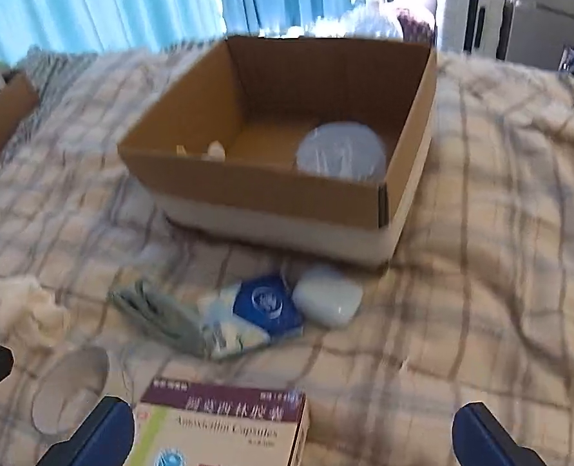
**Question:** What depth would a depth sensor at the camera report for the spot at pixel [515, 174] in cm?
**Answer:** 35.2 cm

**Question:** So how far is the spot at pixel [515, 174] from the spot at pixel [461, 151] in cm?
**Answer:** 6.1 cm

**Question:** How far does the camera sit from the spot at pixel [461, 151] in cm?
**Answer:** 37.1 cm

